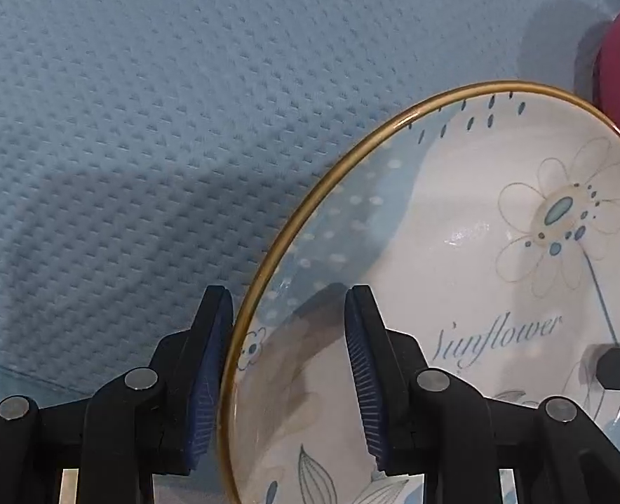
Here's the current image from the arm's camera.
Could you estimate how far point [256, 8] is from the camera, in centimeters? 15.6 cm.
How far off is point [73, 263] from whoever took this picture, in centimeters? 14.8 cm.
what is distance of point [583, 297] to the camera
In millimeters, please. 185 mm.
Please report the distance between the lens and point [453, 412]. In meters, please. 0.079 m.
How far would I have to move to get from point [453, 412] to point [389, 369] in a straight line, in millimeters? 21 mm.
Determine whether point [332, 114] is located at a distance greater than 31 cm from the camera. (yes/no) No.
